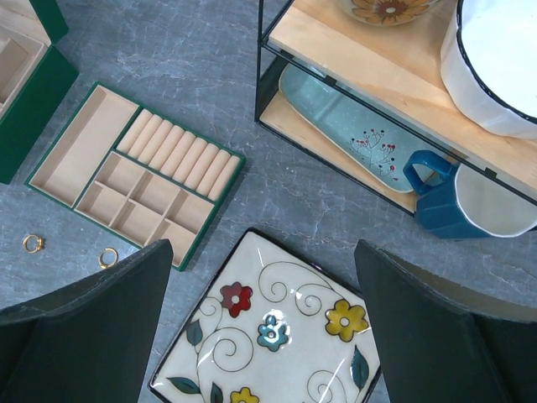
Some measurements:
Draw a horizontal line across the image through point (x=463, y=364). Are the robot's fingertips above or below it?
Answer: above
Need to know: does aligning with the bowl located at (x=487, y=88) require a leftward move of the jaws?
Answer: no
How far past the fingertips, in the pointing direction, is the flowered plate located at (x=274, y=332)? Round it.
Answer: 5 cm
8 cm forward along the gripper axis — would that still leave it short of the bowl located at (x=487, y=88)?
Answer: yes
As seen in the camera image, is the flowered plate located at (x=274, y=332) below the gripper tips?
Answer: yes
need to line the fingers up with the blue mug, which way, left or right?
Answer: right
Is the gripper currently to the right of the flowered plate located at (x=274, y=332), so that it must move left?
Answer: no
